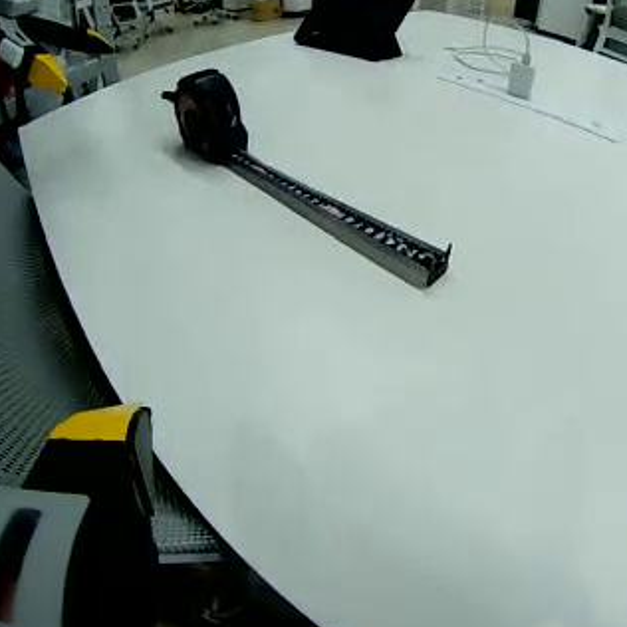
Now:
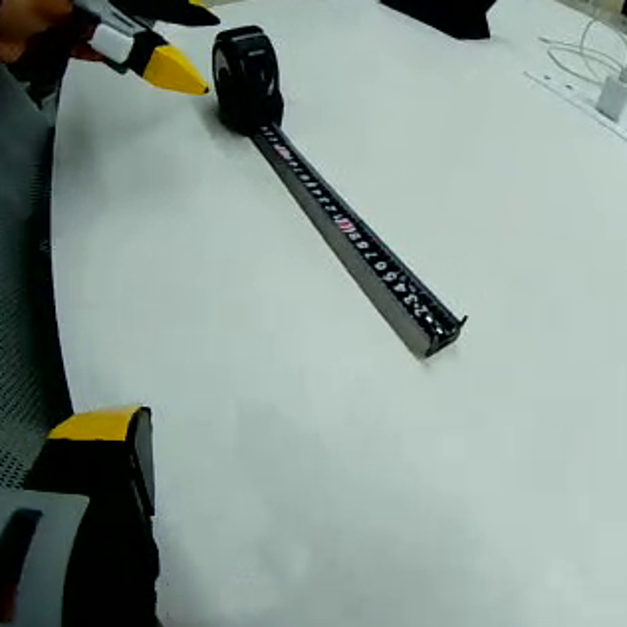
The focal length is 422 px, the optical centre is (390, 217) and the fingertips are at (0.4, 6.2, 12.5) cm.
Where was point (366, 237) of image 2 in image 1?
[349, 214]
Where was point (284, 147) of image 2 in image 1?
[258, 166]
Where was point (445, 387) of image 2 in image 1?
[448, 305]
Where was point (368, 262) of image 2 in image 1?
[358, 231]
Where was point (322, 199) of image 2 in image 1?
[303, 196]
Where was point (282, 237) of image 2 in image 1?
[275, 233]
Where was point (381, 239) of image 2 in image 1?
[363, 212]
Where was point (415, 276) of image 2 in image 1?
[400, 230]
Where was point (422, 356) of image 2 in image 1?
[423, 287]
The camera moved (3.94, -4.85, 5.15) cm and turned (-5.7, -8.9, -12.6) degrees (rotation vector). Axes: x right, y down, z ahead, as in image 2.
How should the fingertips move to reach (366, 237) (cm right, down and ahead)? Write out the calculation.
Match in image 1: (349, 214)
Lens distortion: small
Without the rotation = (349, 214) rotated by (5.7, 8.9, 12.6) degrees = (420, 170)
Parallax in y = 170 − 237 = -67 px
Pixels from centre = 170 − 217 = -47 px
Depth = (focal length × move down − pixels from centre × move ahead) / parallax = (422 × (-4.85) − (-47) × 5.15) / (-67) = (-2046.7 − (-242.05)) / (-67) = -1804.65 / (-67) = 26.9 cm
Right of the camera = (x − centre x) × depth / focal length = (366 − 390) × 26.9 / 422 = -1.5 cm
Down from the camera = (y − centre y) × depth / focal length = (237 − 217) × 26.9 / 422 = 1.3 cm
From the fingertips = (right, down, depth) − fingertips = (-1.5, 1.3, 26.9) − (0.4, 6.2, 12.5) = (-1.9, -4.9, 14.4) cm
Is that point where the fingertips would close? no
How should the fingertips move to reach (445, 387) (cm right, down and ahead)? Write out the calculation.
Match in image 1: (448, 305)
Lens distortion: too large to triangulate
Depth by eye ≈ 21.5 cm
Right of the camera ≈ 3.0 cm
Down from the camera ≈ 9.3 cm
From the fingertips = (right, down, depth) − fingertips = (3.0, 9.3, 21.5) − (0.4, 6.2, 12.5) = (2.6, 3.1, 9.0) cm
Is that point where the fingertips would close? no
